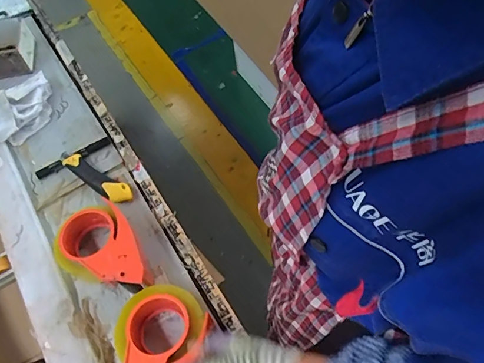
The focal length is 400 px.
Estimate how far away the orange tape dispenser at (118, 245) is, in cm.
57.6
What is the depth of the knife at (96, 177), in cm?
66.3
